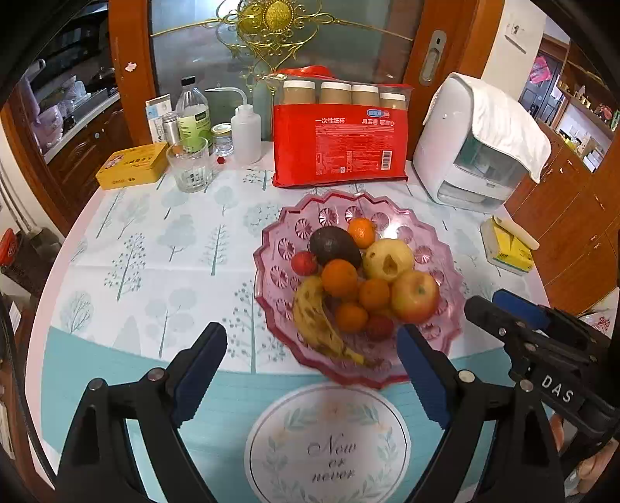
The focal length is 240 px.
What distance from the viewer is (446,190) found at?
17.28 inches

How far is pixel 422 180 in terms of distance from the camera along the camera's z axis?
490mm

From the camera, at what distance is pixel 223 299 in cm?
30.8

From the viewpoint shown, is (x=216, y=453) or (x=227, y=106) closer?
(x=216, y=453)

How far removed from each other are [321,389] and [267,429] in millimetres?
82

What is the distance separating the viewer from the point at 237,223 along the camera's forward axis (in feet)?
1.255

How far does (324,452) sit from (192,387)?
0.234m

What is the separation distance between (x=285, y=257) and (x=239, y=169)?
27.0 cm

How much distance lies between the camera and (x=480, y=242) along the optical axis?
432mm

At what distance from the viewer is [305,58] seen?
38.3cm

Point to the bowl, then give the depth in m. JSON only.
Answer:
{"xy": [271, 247], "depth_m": 0.291}

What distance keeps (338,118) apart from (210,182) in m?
0.275

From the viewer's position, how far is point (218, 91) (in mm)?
383

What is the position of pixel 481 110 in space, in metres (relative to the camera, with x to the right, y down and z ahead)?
(0.292, -0.257, 0.259)

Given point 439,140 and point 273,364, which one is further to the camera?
point 439,140

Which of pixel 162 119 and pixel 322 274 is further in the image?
pixel 162 119

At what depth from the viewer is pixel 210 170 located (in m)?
0.417

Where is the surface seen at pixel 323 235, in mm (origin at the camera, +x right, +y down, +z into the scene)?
(19, -34, 304)
